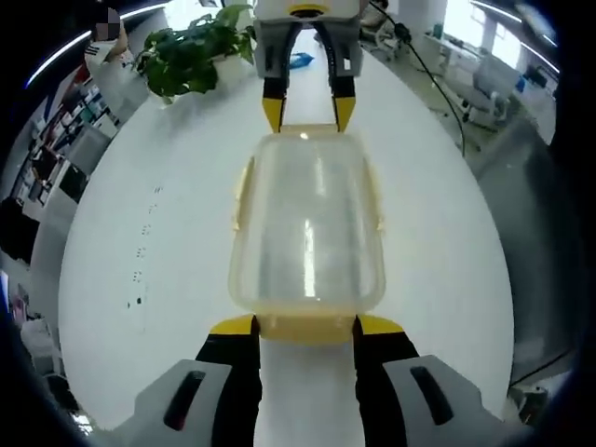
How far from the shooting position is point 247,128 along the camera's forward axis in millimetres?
353

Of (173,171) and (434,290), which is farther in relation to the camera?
(173,171)

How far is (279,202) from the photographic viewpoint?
0.19 m

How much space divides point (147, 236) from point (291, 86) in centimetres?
48.2

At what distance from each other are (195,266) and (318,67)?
648mm

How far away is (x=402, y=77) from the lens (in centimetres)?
207.2

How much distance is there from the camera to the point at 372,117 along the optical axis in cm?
34.0

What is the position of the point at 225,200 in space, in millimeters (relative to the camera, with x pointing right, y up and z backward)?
(-116, 34, -276)

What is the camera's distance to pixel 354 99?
0.550ft

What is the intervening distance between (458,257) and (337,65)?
10.81 inches

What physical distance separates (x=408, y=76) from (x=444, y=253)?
130.31 inches

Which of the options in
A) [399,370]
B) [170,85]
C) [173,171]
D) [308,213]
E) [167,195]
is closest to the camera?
[399,370]

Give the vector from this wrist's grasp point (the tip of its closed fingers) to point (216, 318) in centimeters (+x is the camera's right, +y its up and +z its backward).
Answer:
(-10.4, -6.5, -7.8)

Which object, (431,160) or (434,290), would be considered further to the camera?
(431,160)

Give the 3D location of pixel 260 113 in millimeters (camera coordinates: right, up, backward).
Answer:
(-96, 240, -375)

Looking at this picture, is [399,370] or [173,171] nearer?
[399,370]

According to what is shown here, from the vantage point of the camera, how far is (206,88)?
1.287 ft

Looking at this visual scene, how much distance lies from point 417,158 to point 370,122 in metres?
0.12

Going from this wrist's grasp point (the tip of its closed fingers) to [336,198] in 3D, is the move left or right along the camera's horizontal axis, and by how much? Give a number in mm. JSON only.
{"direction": "right", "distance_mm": 34}

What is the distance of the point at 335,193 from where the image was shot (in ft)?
0.62

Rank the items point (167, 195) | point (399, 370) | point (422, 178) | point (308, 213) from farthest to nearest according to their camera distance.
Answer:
point (167, 195), point (422, 178), point (308, 213), point (399, 370)

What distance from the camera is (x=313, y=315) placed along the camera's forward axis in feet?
0.34

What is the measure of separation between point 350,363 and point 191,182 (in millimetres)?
359

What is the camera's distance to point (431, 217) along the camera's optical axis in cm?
23.7

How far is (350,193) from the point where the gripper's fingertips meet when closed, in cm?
11.3

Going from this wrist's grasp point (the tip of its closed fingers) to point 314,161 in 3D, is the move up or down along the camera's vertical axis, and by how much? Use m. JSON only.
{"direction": "up", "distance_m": 0.115}

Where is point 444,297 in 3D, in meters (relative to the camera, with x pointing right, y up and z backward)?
(0.175, -0.093, -0.188)
